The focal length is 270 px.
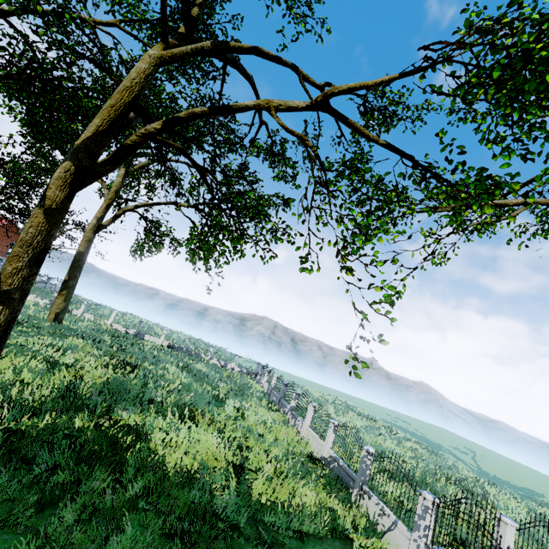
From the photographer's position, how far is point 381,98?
1669 cm

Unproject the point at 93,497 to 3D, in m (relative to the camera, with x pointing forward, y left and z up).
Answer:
(6.74, 4.46, -5.47)

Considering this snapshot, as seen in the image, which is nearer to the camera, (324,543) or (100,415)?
(324,543)

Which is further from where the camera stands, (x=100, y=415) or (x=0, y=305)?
(x=100, y=415)

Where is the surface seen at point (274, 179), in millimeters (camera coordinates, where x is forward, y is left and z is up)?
(17484, 27, 6038)

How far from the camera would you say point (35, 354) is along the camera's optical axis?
13.8 meters

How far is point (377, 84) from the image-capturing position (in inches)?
286

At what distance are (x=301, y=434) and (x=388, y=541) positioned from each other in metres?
8.54

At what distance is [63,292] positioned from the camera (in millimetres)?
24078

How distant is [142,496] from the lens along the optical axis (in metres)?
7.32

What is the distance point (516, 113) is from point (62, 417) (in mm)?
16982

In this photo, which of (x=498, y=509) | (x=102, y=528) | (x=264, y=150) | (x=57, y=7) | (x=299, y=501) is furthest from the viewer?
(x=264, y=150)

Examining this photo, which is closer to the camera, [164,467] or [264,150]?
[164,467]

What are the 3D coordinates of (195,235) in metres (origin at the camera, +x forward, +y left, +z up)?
(12.76, 3.69, 1.81)

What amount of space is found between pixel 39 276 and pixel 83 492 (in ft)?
183

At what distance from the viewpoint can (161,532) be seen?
6.23 metres

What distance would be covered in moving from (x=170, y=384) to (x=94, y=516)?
1338 centimetres

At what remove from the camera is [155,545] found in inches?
230

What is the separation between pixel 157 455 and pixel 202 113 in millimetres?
11359

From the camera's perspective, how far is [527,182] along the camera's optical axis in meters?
21.1

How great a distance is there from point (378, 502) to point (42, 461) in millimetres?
10909

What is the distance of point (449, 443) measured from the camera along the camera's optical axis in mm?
48438

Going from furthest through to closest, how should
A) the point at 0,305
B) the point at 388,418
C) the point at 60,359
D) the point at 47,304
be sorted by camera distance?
the point at 388,418
the point at 47,304
the point at 60,359
the point at 0,305
